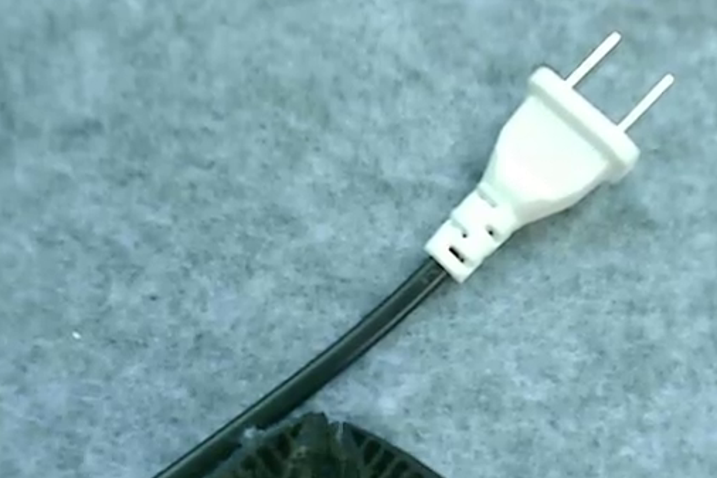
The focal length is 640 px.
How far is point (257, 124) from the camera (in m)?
0.132
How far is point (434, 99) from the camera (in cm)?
13.4
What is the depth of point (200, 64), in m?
0.133
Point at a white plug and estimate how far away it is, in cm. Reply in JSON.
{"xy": [557, 151], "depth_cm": 11.8}
